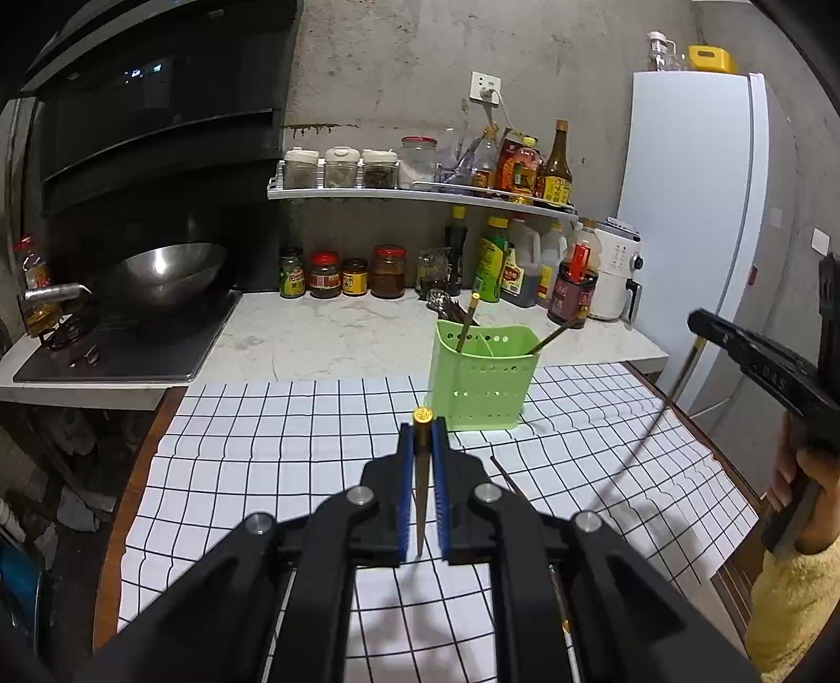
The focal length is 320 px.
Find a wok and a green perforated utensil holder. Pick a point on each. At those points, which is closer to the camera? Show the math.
Wok: at (182, 266), depth ~ 64.7 cm
Green perforated utensil holder: at (476, 387), depth ~ 41.8 cm
Depths: 41.8 < 64.7
Answer: green perforated utensil holder
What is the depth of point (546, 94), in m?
0.68
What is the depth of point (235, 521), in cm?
27.8
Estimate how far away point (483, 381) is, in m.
0.41
